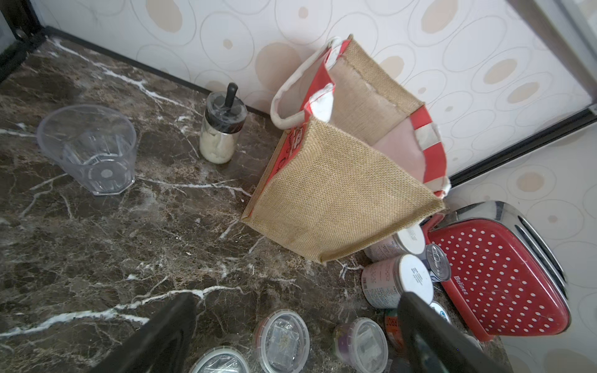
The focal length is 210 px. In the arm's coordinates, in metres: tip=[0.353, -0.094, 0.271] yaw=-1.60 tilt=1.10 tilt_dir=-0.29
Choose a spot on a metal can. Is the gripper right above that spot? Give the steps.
Metal can: at (407, 241)
Spot straight below the gripper: (210, 321)
Error right in the picture: about 0.326 m
Error up in the picture: about 0.128 m
Picture right, in the arm's axes = (cos(yaw), sin(yaw)) = (cos(-1.60), sin(-1.60)) = (-0.029, -1.000)
Picture up, in the arm's axes = (-sin(yaw), cos(yaw)) = (1.000, -0.029)
Move = error right * picture right + error up * picture up = 0.326 * (-0.029, -1.000) + 0.128 * (1.000, -0.029) = (0.119, -0.330) m
New position = tip + move = (0.353, -0.094) + (0.119, -0.330) = (0.472, -0.424) m
Distance to move = sqrt(0.119^2 + (-0.330)^2) = 0.351 m
Lined up (within 0.02 m)? 0.351 >= 0.02, so no
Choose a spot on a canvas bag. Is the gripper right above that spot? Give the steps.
Canvas bag: at (336, 196)
Spot straight below the gripper: (210, 321)
Error right in the picture: about 0.107 m
Error up in the picture: about 0.129 m
Picture right, in the arm's axes = (cos(yaw), sin(yaw)) = (cos(-1.60), sin(-1.60)) = (-0.029, -1.000)
Picture up, in the arm's axes = (-sin(yaw), cos(yaw)) = (1.000, -0.029)
Move = error right * picture right + error up * picture up = 0.107 * (-0.029, -1.000) + 0.129 * (1.000, -0.029) = (0.126, -0.111) m
New position = tip + move = (0.353, -0.094) + (0.126, -0.111) = (0.479, -0.205) m
Distance to move = sqrt(0.126^2 + (-0.111)^2) = 0.168 m
Lined up (within 0.02 m)? 0.168 >= 0.02, so no
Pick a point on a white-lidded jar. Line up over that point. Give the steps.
White-lidded jar: at (399, 275)
Spot straight below the gripper: (210, 321)
Error right in the picture: about 0.287 m
Error up in the picture: about 0.066 m
Picture right, in the arm's axes = (cos(yaw), sin(yaw)) = (cos(-1.60), sin(-1.60)) = (-0.029, -1.000)
Picture up, in the arm's axes = (-sin(yaw), cos(yaw)) = (1.000, -0.029)
Move = error right * picture right + error up * picture up = 0.287 * (-0.029, -1.000) + 0.066 * (1.000, -0.029) = (0.058, -0.289) m
New position = tip + move = (0.353, -0.094) + (0.058, -0.289) = (0.411, -0.383) m
Distance to move = sqrt(0.058^2 + (-0.289)^2) = 0.295 m
Lined up to begin with (within 0.02 m)? 0.295 >= 0.02, so no
